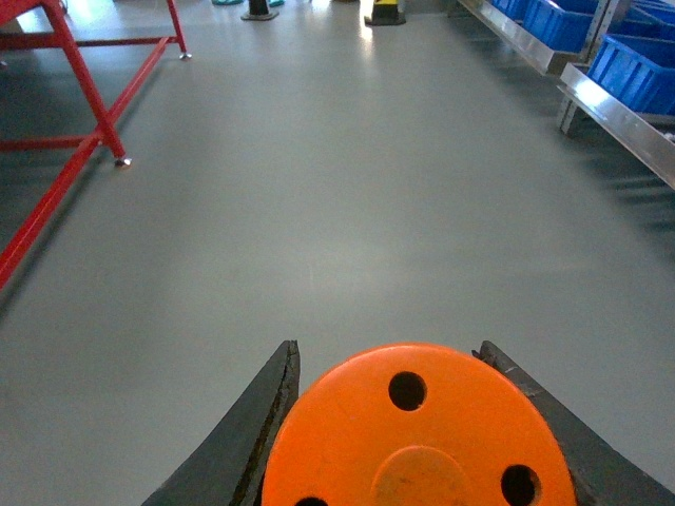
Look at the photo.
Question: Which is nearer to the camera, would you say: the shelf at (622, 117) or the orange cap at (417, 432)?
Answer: orange cap

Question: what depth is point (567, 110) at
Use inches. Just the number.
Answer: 83.6

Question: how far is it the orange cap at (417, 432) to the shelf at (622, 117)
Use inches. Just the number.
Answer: 74.2

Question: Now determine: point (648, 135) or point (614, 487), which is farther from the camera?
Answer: point (648, 135)

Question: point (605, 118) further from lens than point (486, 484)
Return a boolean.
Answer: True

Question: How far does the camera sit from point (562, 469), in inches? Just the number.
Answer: 2.4

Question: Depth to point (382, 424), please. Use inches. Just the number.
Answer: 2.5

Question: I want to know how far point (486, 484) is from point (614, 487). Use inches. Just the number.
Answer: 0.7

